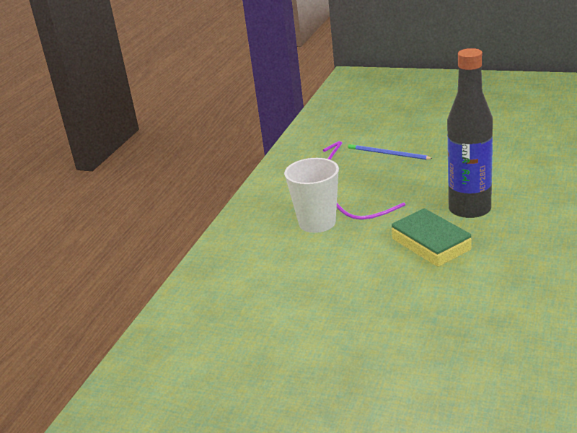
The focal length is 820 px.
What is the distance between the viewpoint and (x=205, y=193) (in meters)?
2.65

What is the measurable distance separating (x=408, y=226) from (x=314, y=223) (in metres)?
0.14

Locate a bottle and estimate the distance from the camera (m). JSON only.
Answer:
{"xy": [469, 141], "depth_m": 1.091}

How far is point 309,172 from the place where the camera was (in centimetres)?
118.0

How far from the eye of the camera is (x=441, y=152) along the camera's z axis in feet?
4.35

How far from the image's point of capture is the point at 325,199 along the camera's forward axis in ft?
3.72

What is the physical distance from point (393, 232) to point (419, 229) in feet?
0.13

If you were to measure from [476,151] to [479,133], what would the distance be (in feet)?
0.08

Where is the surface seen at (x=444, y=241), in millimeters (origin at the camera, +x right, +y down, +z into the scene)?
(202, 32, 1064)

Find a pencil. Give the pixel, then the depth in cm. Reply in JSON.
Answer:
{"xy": [389, 151], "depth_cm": 133.8}

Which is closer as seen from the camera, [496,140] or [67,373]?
[496,140]

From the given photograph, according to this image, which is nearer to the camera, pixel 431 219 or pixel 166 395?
pixel 166 395

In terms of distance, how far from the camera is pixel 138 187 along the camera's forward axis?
2.73m

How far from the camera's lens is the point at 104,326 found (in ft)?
6.89

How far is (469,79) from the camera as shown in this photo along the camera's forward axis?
106.1cm

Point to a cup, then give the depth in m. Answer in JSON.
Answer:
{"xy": [314, 195], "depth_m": 1.124}

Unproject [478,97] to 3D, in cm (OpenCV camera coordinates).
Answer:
(24.8, -15.5, 107.4)

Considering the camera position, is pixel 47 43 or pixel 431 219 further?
pixel 47 43

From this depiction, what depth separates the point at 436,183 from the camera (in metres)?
1.24

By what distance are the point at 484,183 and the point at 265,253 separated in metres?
0.32
